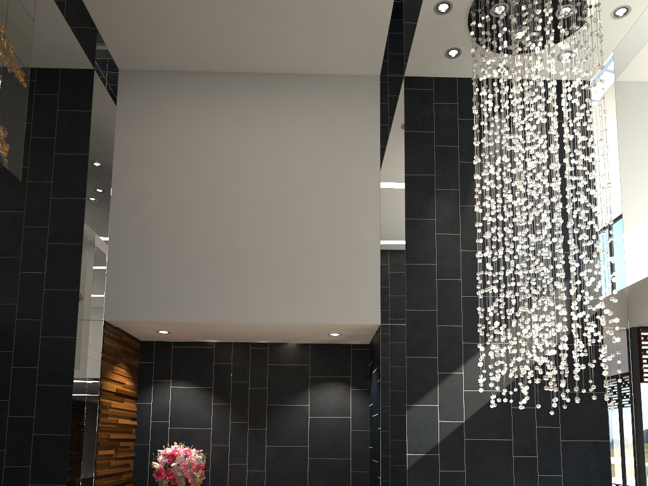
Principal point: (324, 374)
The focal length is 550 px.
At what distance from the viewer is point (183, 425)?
7.46 metres

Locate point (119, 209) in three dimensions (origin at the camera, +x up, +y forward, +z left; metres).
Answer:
(1.95, 6.48, 2.42)

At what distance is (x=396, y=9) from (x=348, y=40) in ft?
2.15

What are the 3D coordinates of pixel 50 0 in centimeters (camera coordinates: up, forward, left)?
(387, 565, 283)

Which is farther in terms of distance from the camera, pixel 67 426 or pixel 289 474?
pixel 289 474

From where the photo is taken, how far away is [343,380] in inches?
298

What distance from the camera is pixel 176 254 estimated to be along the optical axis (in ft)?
21.1

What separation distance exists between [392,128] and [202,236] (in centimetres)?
266

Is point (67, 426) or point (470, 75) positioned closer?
point (67, 426)

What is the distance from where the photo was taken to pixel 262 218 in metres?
6.50

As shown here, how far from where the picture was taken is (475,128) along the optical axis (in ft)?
18.6

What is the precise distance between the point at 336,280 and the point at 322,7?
2.83m

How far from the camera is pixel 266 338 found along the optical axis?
7.35 meters

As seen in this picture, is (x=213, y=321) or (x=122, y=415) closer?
(x=213, y=321)

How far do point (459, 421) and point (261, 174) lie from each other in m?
3.76

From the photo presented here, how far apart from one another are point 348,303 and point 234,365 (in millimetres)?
2061

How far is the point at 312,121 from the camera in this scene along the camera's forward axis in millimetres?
6662

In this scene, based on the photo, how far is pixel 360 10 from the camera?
18.8 feet

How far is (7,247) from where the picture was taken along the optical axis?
6395mm

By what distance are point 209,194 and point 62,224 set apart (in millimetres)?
1759

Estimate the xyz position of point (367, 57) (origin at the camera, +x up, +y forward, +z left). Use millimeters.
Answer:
(3734, 6430, -511)
